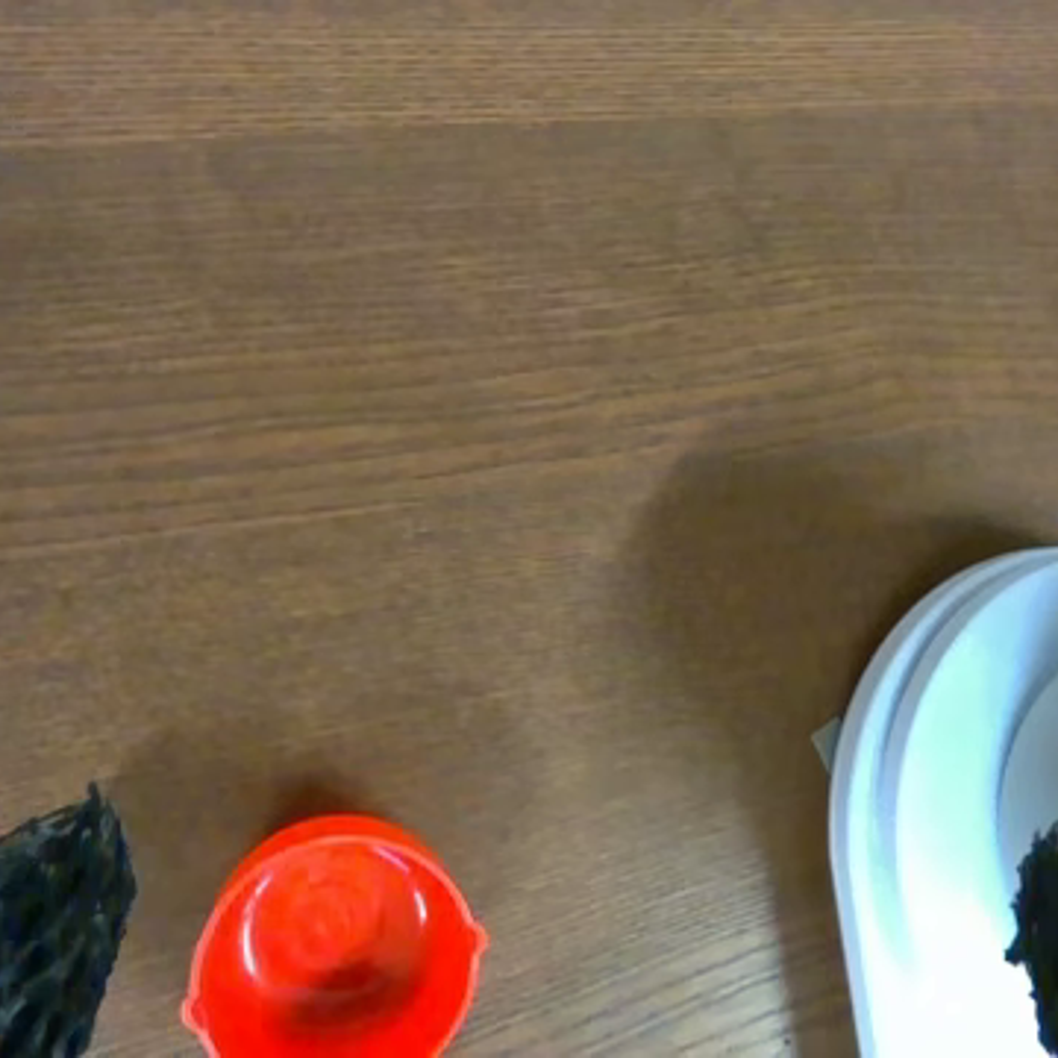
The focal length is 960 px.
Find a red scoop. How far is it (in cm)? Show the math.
Position in the image: (345, 938)
Edges: (204, 936), (483, 936)
Apparent size = 483 - 204 = 279 px
Actual size: about 5.8 cm
Distance = focal length * actual size / apparent size = 960 * 5.8 / 279 = 20.0 cm
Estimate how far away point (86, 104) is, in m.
0.24
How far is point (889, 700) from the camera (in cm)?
24.6
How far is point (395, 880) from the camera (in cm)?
21.6
